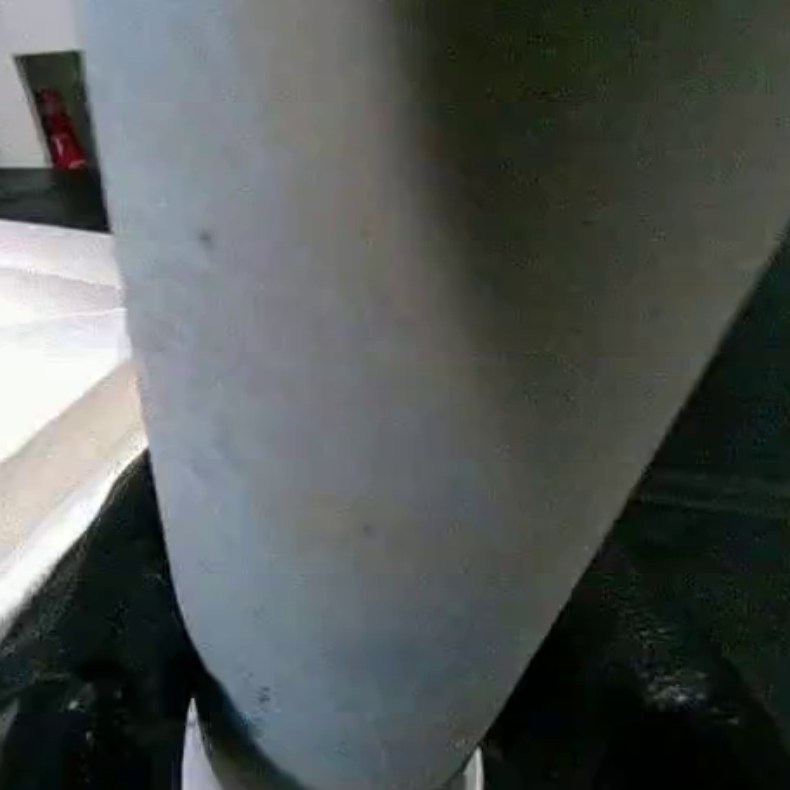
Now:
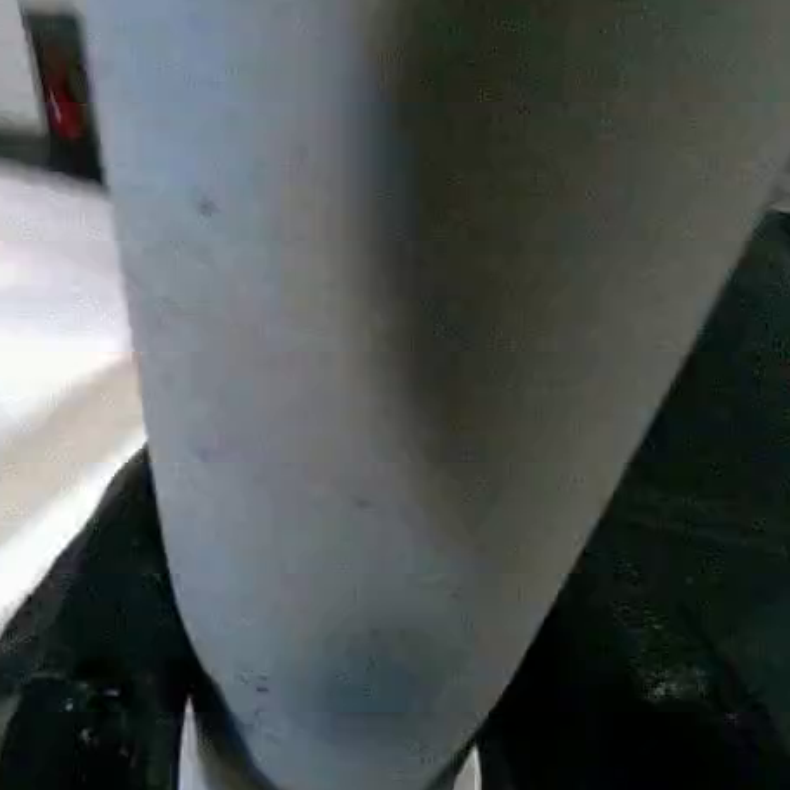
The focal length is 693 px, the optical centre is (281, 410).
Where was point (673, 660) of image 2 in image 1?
on the gripper
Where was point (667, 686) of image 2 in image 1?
on the gripper
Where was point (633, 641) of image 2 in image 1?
on the gripper
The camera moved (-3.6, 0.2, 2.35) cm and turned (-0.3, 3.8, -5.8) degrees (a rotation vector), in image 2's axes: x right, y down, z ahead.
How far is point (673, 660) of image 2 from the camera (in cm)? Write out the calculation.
Match in image 1: it moves with the camera, so can't triangulate
Depth ≈ 6.4 cm
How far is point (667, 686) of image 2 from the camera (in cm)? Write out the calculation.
Match in image 1: it moves with the camera, so can't triangulate
Depth ≈ 6.2 cm
